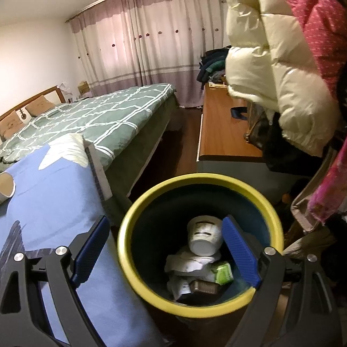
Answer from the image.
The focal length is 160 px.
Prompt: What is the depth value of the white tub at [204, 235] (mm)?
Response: About 306 millimeters

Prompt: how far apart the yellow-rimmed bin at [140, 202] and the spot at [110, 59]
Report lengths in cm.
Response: About 328.1 centimeters

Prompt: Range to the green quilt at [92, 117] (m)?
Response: About 1.205 meters

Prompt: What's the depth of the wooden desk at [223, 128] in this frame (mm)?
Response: About 735 millimeters

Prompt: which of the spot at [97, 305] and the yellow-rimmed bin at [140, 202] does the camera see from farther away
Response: The yellow-rimmed bin at [140, 202]

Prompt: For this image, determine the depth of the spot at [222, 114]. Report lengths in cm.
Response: About 88.0 centimeters

